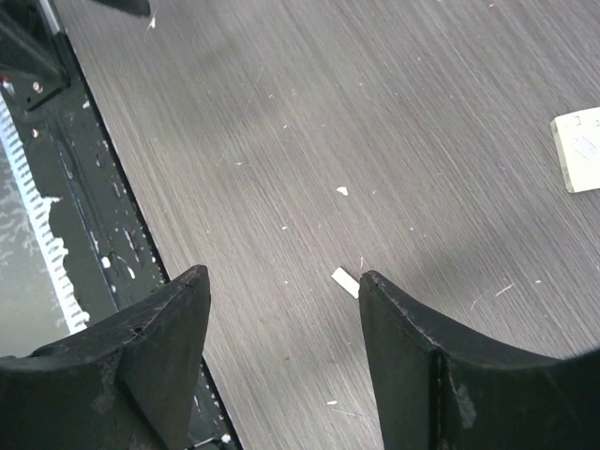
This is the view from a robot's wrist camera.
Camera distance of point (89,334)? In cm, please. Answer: 8.5 centimeters
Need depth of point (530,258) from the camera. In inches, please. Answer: 12.5 inches
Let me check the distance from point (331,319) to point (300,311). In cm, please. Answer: 2.9 centimeters
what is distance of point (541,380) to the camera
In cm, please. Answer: 4.5 centimeters
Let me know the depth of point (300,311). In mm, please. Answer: 362 millimeters
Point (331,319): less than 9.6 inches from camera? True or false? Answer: False
